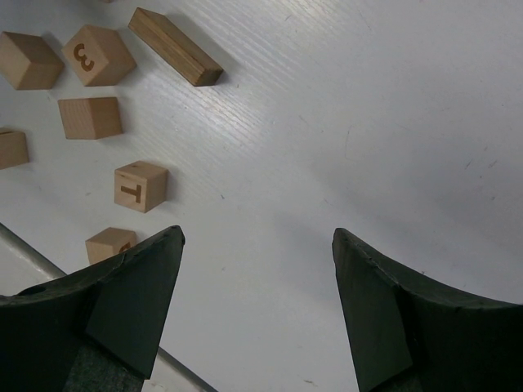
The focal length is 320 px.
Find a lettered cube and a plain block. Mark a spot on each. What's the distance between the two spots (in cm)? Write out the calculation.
Lettered cube: pixel (140, 181), depth ~ 24.3 cm
Plain block: pixel (29, 64), depth ~ 23.5 cm
Difference in the image plane ~ 11.8 cm
Depth difference = 24.3 - 23.5 = 0.8 cm
Distance = sqrt(difference in the image plane**2 + depth difference**2) = sqrt(11.8**2 + 0.8**2) = 11.8 cm
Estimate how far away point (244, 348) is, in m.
0.310
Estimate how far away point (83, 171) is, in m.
0.292
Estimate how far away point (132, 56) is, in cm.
24.3
